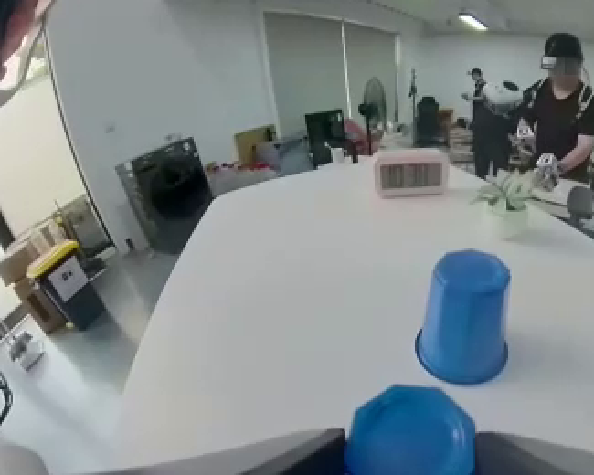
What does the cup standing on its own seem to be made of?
Thin plastic, by the look of it
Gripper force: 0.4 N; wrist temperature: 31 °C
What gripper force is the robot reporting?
The gripper force is 0.4 N.
I'm trying to figure out if the spot at (377,68) or the upturned blue cup located at (412,468) is closer to the camera. Which?
It looks like the upturned blue cup located at (412,468) is nearer.
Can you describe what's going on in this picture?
A gripper at the bottom edge is at a blue cup, and another blue cup stands upside down on a white table. Farther back on the table are a pale pink digital clock and a small potted plant. Behind them is a cluttered room with a fan and a couple of people in dark clothes.
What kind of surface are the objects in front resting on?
They are on a smooth white tabletop.
